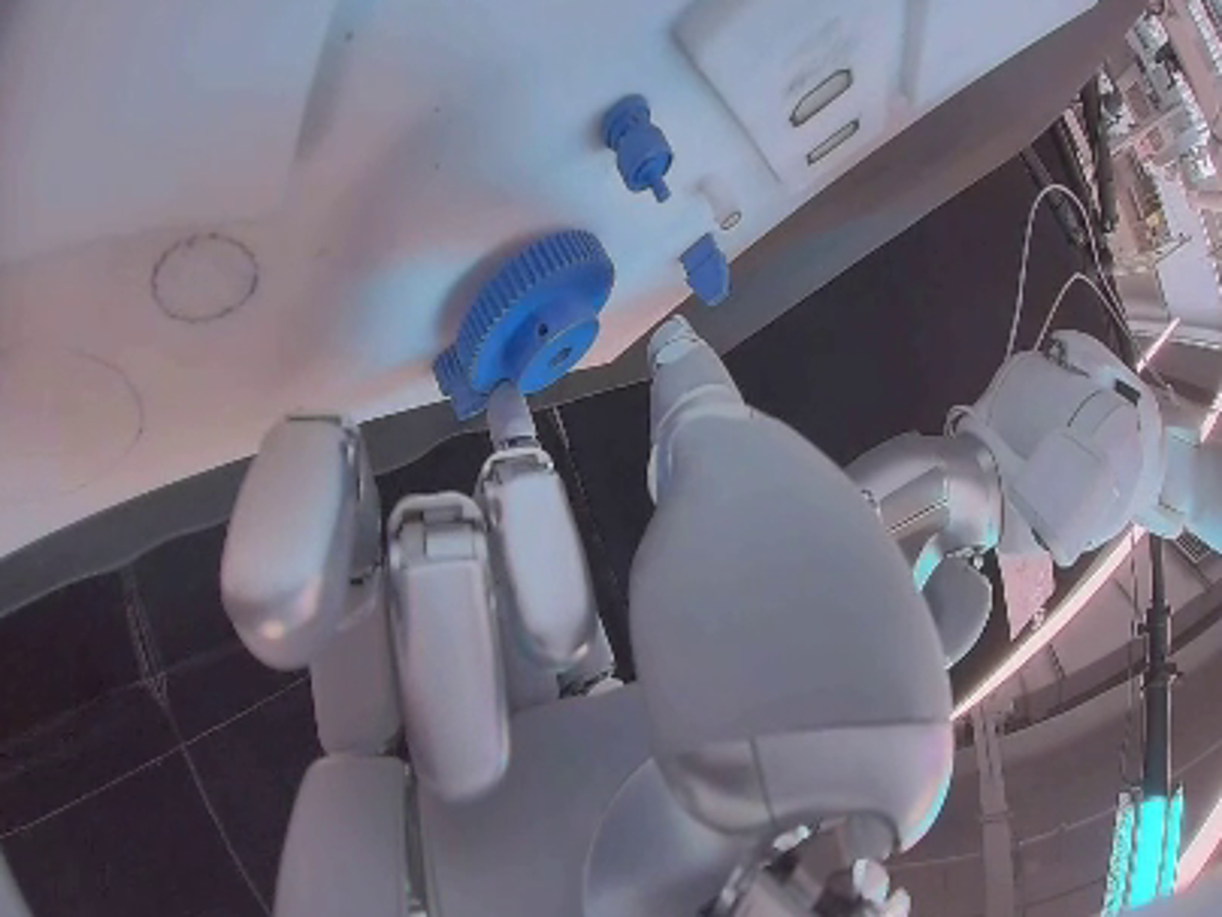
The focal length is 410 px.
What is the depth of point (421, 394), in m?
0.18
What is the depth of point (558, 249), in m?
0.13
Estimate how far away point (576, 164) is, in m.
0.10
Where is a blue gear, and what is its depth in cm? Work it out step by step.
Location: (533, 322)
Edges: (452, 402), (604, 250)
Apparent size = √((604 − 452)² + (402 − 250)²) = 215 px
Actual size ≈ 7.6 cm
Distance = focal length × actual size ÷ apparent size = 410 × 7.6 ÷ 215 = 14.5 cm
